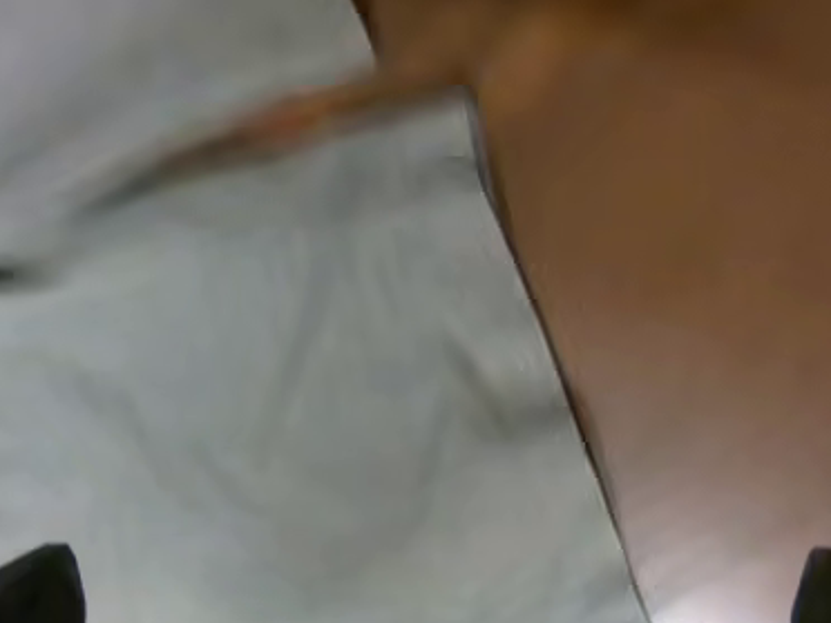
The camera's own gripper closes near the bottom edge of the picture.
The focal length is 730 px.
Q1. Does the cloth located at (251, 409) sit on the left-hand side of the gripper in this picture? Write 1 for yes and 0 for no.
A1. 1

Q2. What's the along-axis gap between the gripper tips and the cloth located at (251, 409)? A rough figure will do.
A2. about 15 cm

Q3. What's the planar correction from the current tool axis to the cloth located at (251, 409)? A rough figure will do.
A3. left 7 cm, down 6 cm

